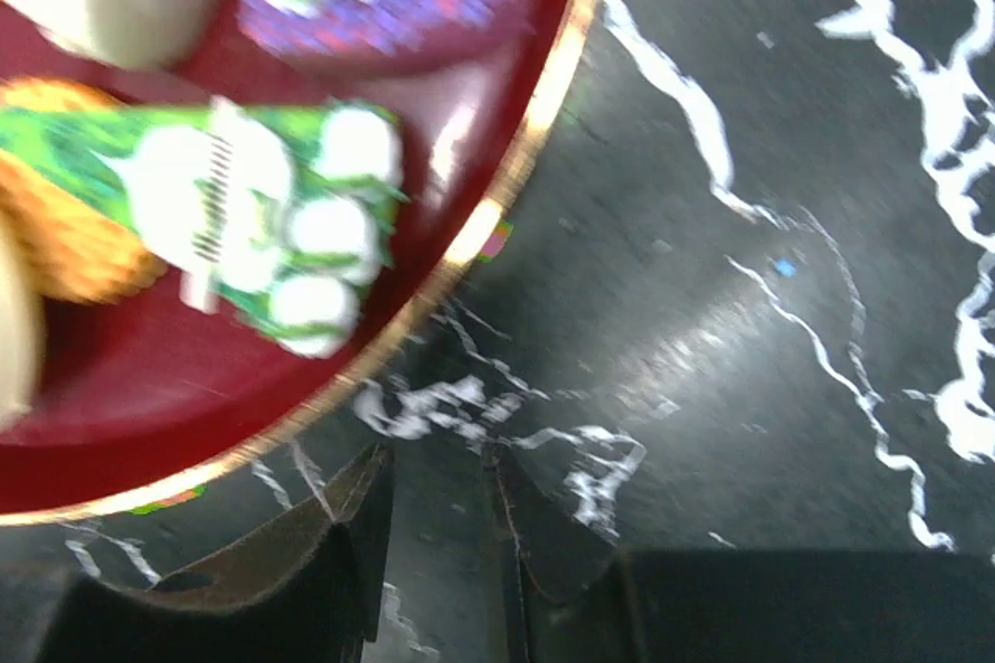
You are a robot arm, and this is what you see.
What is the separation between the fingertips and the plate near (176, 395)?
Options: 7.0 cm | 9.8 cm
7.0 cm
